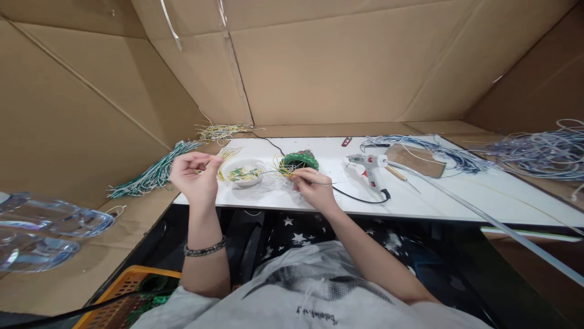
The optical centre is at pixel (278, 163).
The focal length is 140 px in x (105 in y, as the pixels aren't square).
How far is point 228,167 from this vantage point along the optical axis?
42.6 centimetres

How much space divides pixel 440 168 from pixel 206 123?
3.154 ft

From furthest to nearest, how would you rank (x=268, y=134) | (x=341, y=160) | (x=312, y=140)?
(x=268, y=134)
(x=312, y=140)
(x=341, y=160)

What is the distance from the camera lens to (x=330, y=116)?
721mm

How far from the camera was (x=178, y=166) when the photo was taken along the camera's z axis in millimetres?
226

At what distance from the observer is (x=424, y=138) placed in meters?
0.510

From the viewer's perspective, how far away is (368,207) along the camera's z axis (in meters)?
0.303

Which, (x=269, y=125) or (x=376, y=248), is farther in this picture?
(x=269, y=125)

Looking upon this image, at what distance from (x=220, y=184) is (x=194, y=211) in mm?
166

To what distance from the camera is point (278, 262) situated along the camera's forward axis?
0.346 metres

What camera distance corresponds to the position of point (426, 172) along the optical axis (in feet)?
1.226

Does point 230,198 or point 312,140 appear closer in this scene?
point 230,198

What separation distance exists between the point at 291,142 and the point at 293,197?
1.087 ft

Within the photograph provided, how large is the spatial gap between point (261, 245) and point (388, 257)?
16.16 inches

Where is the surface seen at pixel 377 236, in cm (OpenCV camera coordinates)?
(28.5, 28.2, 41.5)

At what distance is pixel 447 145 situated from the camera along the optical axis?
0.464 m

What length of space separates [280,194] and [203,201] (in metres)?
0.173

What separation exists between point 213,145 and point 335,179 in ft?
1.638

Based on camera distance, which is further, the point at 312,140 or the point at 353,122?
the point at 353,122

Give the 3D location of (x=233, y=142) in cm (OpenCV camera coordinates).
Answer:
(-19.4, -11.5, 61.5)

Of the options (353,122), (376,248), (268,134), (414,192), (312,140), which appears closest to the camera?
(376,248)

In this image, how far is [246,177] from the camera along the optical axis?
37.5cm

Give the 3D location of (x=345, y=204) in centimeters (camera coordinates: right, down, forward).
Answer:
(14.6, 12.0, 31.3)
